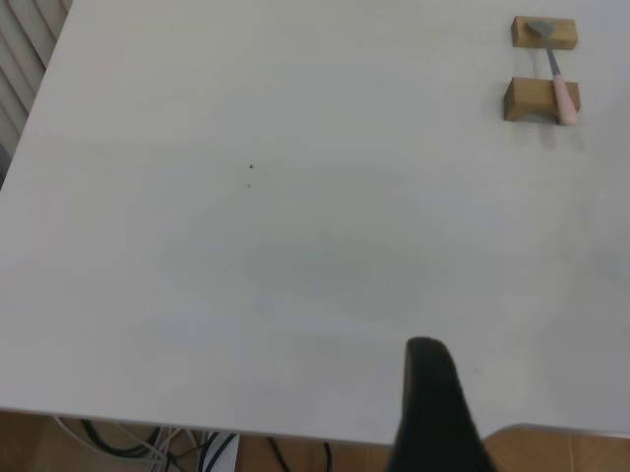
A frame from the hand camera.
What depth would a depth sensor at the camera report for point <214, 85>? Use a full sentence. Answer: Along the camera's viewing axis, point <214, 85> is 59.9 cm out.
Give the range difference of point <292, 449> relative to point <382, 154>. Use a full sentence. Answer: Relative to point <382, 154>, point <292, 449> is further back by 77.7 cm.
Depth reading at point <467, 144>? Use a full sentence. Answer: From the lens, point <467, 144> is about 56.9 cm away.
